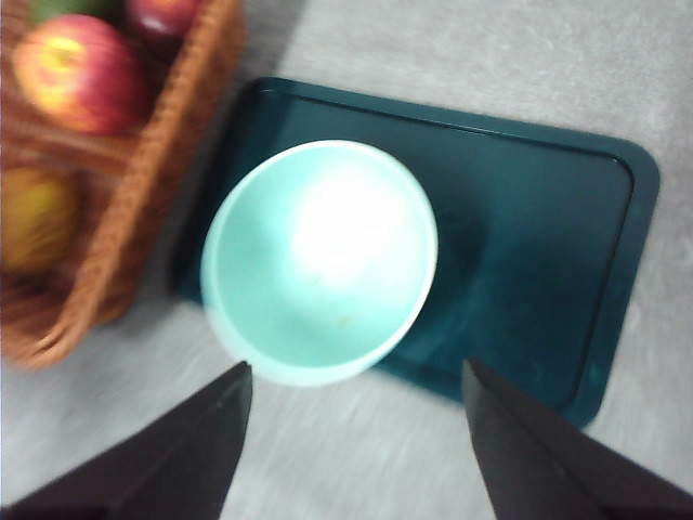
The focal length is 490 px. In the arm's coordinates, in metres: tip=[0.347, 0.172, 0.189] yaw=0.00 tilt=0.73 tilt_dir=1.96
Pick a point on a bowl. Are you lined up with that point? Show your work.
Bowl: pixel (319, 261)
Where the gripper would land if it went straight down: (448, 393)
Error right in the picture ≈ -0.075 m
Error up in the picture ≈ 0.079 m
Picture right, in the arm's axes = (cos(yaw), sin(yaw)) = (cos(0.00), sin(0.00)) = (1.000, 0.000)
Picture up, in the arm's axes = (-sin(yaw), cos(yaw)) = (0.000, 1.000)
Move = error right · picture right + error up · picture up = -0.075 · (1.000, 0.000) + 0.079 · (0.000, 1.000) = (-0.075, 0.079) m
Goal = tip + move = (0.347, 0.172) + (-0.075, 0.079) = (0.272, 0.251) m
Length of the move = √((-0.075)² + 0.079²) = 0.109 m
Lined up (within 0.02 m)? 0.109 ≥ 0.02, so no
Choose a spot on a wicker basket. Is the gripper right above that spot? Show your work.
Wicker basket: pixel (142, 217)
Where the gripper would land if it went straight down: (448, 393)
Error right in the picture ≈ -0.177 m
Error up in the picture ≈ 0.105 m
Picture right, in the arm's axes = (cos(yaw), sin(yaw)) = (cos(0.00), sin(0.00)) = (1.000, 0.000)
Picture up, in the arm's axes = (-sin(yaw), cos(yaw)) = (0.000, 1.000)
Move = error right · picture right + error up · picture up = -0.177 · (1.000, 0.000) + 0.105 · (0.000, 1.000) = (-0.177, 0.105) m
Goal = tip + move = (0.347, 0.172) + (-0.177, 0.105) = (0.170, 0.277) m
Length of the move = √((-0.177)² + 0.105²) = 0.206 m
Lined up (within 0.02 m)? 0.206 ≥ 0.02, so no
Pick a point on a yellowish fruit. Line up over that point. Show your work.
Yellowish fruit: pixel (38, 217)
Where the gripper would land if it went straight down: (448, 393)
Error right in the picture ≈ -0.242 m
Error up in the picture ≈ 0.106 m
Picture right, in the arm's axes = (cos(yaw), sin(yaw)) = (cos(0.00), sin(0.00)) = (1.000, 0.000)
Picture up, in the arm's axes = (-sin(yaw), cos(yaw)) = (0.000, 1.000)
Move = error right · picture right + error up · picture up = -0.242 · (1.000, 0.000) + 0.106 · (0.000, 1.000) = (-0.242, 0.106) m
Goal = tip + move = (0.347, 0.172) + (-0.242, 0.106) = (0.105, 0.278) m
Length of the move = √((-0.242)² + 0.106²) = 0.264 m
Lined up before the move (within 0.02 m)? 0.264 ≥ 0.02, so no
